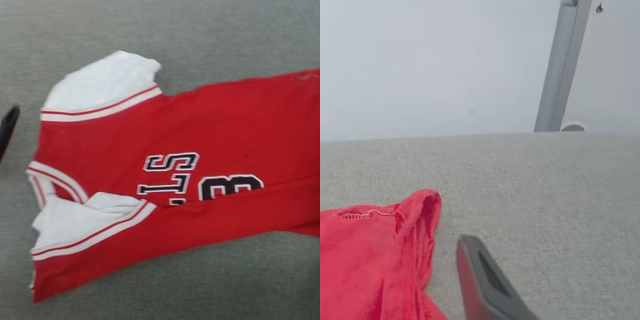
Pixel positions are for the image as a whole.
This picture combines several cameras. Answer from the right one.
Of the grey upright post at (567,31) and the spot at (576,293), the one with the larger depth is the grey upright post at (567,31).
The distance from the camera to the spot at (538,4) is 0.509 m.
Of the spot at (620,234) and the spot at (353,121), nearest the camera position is the spot at (620,234).
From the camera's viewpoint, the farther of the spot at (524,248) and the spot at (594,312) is the spot at (524,248).
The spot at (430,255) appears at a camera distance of 0.239 m.
